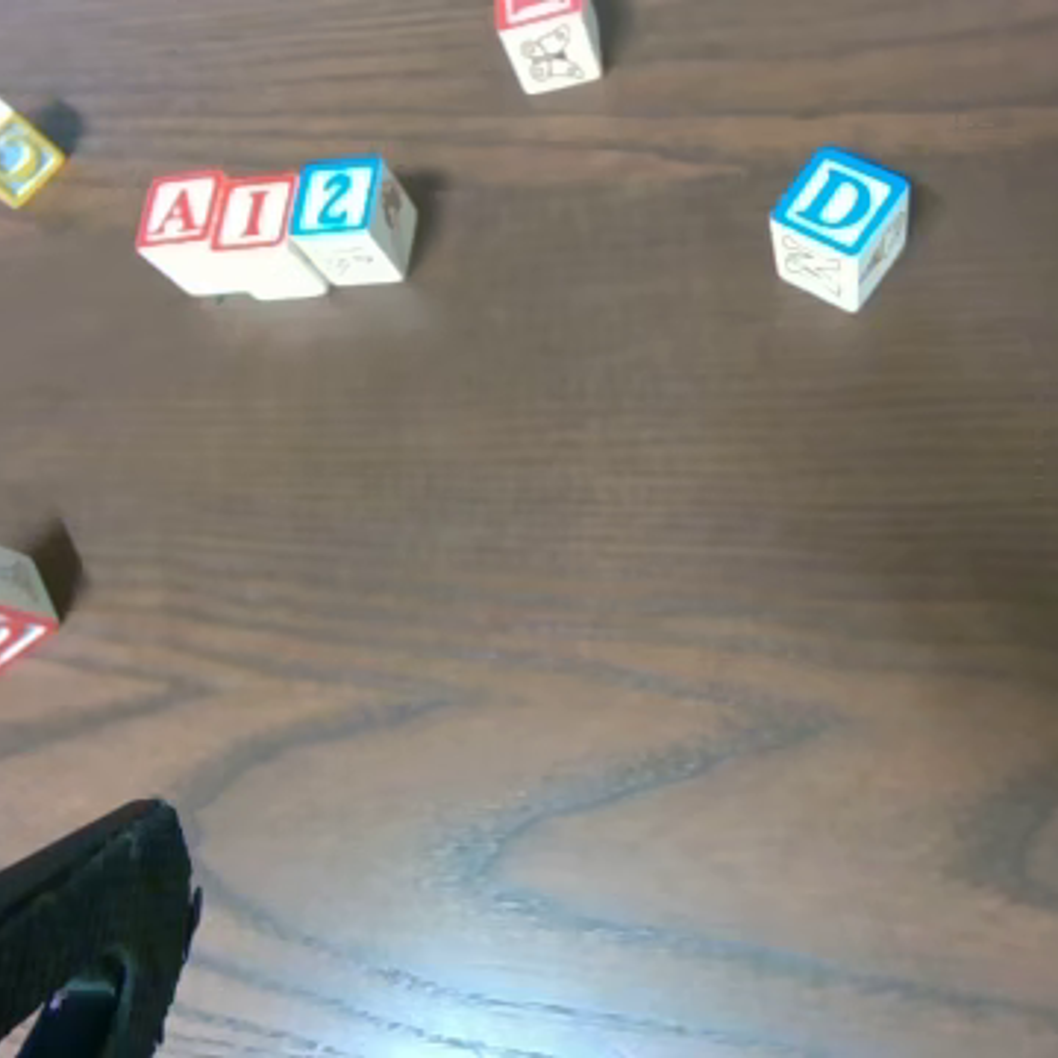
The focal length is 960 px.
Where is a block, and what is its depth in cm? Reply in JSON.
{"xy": [839, 218], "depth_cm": 27.0}
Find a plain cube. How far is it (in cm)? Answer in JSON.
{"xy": [545, 63], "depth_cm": 33.8}
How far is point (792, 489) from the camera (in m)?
0.280
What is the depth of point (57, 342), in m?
0.360
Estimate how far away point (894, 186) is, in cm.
27.0
